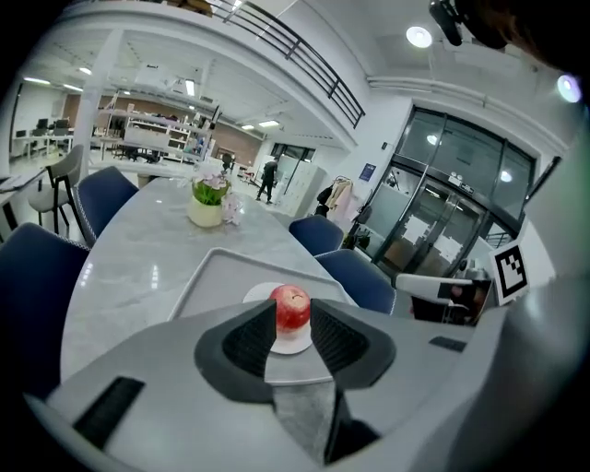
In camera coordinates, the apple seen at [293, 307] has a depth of 0.6 ft.
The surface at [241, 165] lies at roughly 21.2 ft from the camera.
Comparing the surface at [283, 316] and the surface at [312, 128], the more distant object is the surface at [312, 128].
